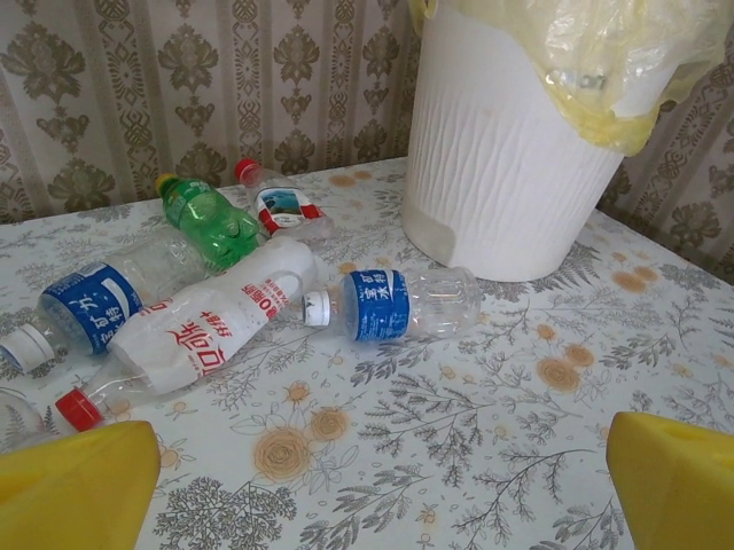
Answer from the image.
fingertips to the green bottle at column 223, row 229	39.3 cm
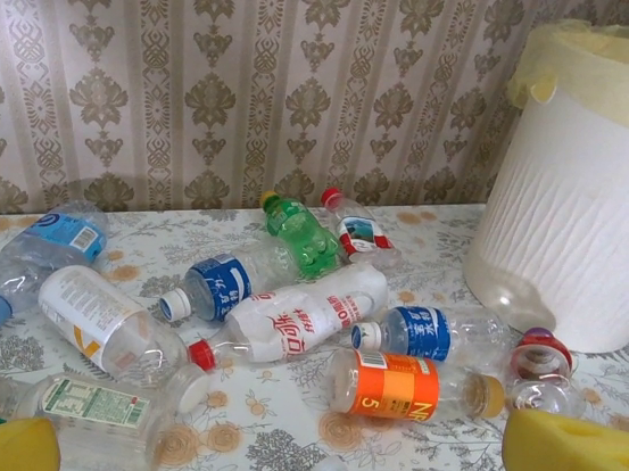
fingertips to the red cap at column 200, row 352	33.8 cm
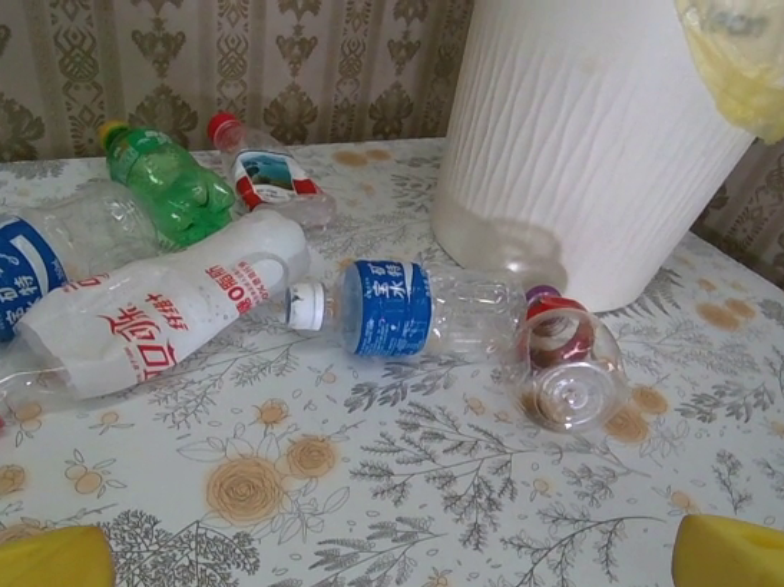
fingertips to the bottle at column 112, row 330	26.9 cm
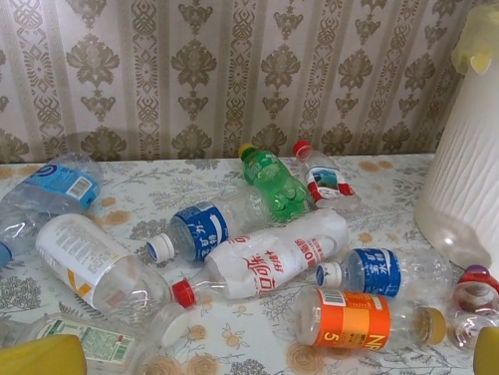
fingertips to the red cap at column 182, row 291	34.1 cm
